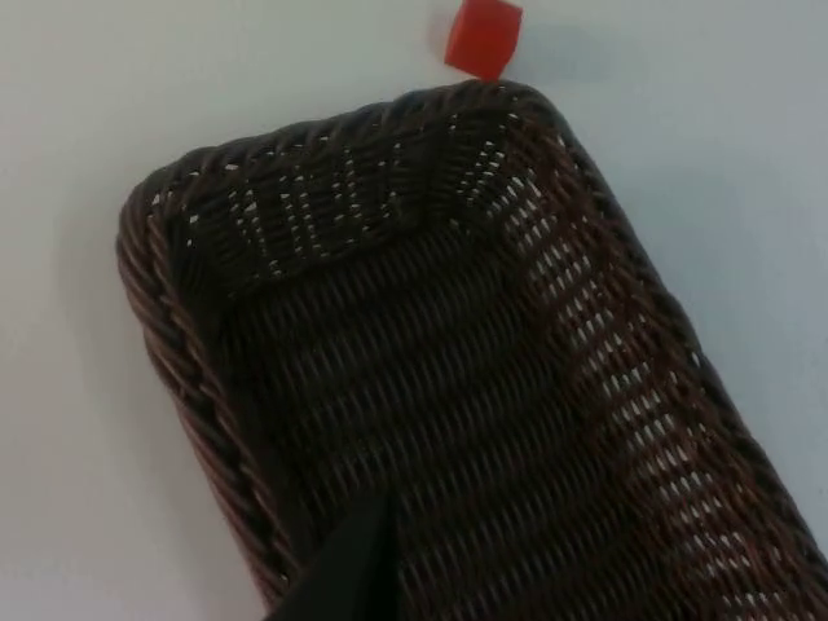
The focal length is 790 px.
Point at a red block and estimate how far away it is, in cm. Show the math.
Pixel: (483, 36)
Edges: (453, 26), (515, 47)
Size in the image = √((515 − 453)² + (47 − 26)²) = 65 px
Real size ≈ 3.2 cm
Depth = focal length × real size ÷ size in the image = 790 × 3.2 ÷ 65 = 38.9 cm
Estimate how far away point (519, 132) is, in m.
0.344
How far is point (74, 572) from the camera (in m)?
0.282
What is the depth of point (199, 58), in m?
0.369
